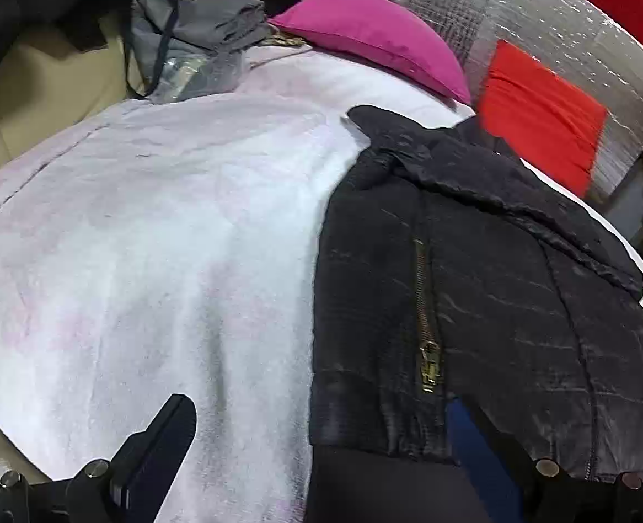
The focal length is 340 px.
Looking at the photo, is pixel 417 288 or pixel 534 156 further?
pixel 534 156

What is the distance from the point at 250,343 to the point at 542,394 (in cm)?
21.0

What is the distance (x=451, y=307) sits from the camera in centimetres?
23.1

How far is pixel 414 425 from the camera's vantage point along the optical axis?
16.0 cm

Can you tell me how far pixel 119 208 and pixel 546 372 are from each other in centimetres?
38.3

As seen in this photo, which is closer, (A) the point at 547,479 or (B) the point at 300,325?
(A) the point at 547,479

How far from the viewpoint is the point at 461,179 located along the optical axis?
1.161ft

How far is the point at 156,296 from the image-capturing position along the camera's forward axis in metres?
0.21

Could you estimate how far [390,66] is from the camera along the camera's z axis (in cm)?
56.3

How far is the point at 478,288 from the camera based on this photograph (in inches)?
10.19

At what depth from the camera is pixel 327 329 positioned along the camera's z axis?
0.19 metres

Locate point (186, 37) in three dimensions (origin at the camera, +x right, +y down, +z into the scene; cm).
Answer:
(-21.3, -37.0, 43.1)

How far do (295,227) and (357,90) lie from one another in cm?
41.9

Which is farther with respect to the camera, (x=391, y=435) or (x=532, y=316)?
(x=532, y=316)

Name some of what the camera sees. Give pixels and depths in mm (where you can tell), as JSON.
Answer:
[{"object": "pink pillow", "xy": [376, 37], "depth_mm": 513}, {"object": "black quilted jacket", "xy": [486, 285], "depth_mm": 265}, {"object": "red cushion", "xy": [536, 108], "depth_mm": 724}, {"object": "silver foil panel", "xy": [541, 9]}, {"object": "white-pink blanket", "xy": [128, 257], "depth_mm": 230}]

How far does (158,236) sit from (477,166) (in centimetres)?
36.2

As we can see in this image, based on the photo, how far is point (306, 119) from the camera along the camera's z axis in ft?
1.47

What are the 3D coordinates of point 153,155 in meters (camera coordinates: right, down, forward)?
(-0.187, -0.125, 0.337)
